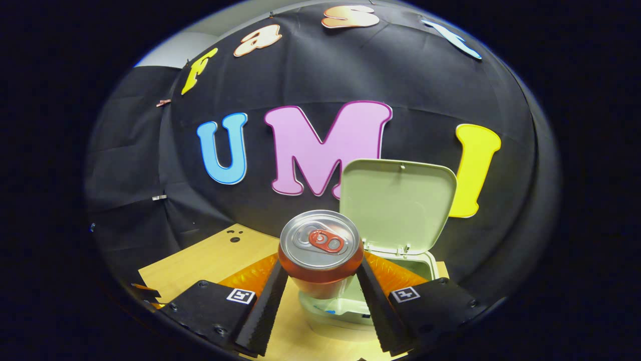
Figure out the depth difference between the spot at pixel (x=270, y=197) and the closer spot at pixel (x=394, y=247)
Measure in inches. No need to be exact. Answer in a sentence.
The additional distance from the camera to the spot at pixel (x=270, y=197), beyond the spot at pixel (x=394, y=247), is 12 inches.
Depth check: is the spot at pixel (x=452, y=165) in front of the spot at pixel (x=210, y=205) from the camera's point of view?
yes
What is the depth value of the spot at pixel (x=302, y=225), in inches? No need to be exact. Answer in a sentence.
The range from the camera to the spot at pixel (x=302, y=225) is 4 inches.
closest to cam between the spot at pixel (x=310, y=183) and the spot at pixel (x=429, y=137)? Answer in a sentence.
Comparing how far the spot at pixel (x=310, y=183) and the spot at pixel (x=429, y=137) are from the camera, the nearer is the spot at pixel (x=429, y=137).
